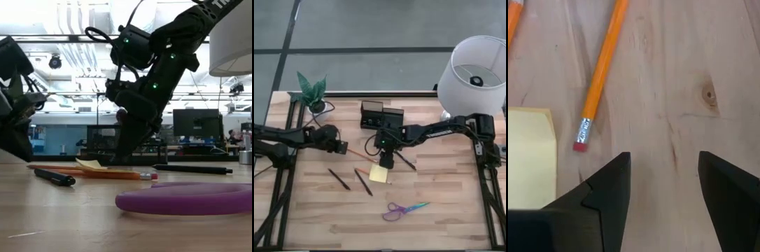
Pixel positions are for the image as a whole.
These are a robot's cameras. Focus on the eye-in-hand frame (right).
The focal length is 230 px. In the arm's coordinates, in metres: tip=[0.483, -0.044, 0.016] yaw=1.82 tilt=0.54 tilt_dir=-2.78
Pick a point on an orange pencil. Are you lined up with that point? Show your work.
Orange pencil: pixel (601, 70)
Going straight down, the gripper lands at: (668, 164)
Error right in the picture ≈ -0.040 m
Error up in the picture ≈ 0.055 m
Picture right, in the arm's axes = (cos(yaw), sin(yaw)) = (cos(1.82), sin(1.82)) = (-0.247, 0.969)
Picture up, in the arm's axes = (-sin(yaw), cos(yaw)) = (-0.969, -0.247)
Move = error right × picture right + error up × picture up = -0.040 × (-0.247, 0.969) + 0.055 × (-0.969, -0.247) = (-0.043, -0.052) m
Goal = tip + move = (0.483, -0.044) + (-0.043, -0.052) = (0.440, -0.096) m
Distance to move = √((-0.043)² + (-0.052)²) = 0.067 m
Lined up (within 0.02 m)? 0.067 ≥ 0.02, so no
